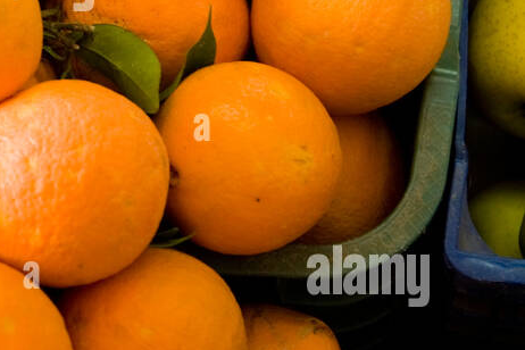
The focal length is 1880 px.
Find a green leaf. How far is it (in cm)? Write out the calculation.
Pixel: (196, 58)
Endpoints: (164, 103), (213, 8)
Apparent size = √((213 - 164)² + (103 - 8)²) = 107 px
True size ≈ 4.5 cm
Distance = focal length · true size / apparent size = 1880 · 4.5 / 107 = 79.1 cm
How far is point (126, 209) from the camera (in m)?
0.678
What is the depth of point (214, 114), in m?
0.747
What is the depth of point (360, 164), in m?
0.826
